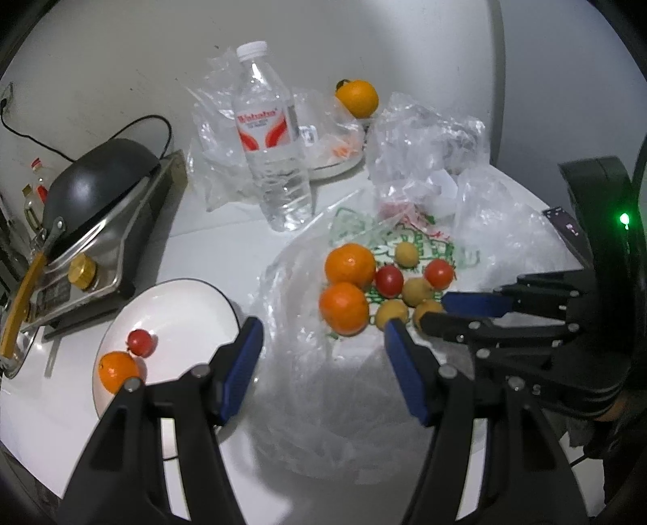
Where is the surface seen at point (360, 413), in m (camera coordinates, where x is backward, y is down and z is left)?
(-0.146, 0.105, -0.026)

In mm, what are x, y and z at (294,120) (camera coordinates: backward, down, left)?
(-228, -146, 29)

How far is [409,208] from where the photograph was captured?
0.781ft

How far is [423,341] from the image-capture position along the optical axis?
0.590 feet

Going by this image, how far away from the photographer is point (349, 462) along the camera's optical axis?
0.397 feet

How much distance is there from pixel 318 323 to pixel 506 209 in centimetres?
26.2

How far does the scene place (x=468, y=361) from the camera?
6.25 inches

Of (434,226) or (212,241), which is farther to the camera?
(212,241)

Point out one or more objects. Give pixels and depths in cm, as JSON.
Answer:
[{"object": "plastic bag", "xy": [307, 384], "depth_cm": 16.6}, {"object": "tomato", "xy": [142, 342], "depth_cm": 17.9}]

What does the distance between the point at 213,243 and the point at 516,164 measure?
2.209 ft

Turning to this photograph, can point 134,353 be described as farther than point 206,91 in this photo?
No

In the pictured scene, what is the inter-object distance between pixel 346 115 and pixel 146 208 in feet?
1.14

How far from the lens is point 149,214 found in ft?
1.11

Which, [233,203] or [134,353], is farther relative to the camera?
[233,203]

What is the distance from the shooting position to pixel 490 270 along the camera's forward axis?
214 millimetres

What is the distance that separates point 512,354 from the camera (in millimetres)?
84

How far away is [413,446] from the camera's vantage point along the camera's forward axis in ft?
0.40

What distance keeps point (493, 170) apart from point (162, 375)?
58.6cm
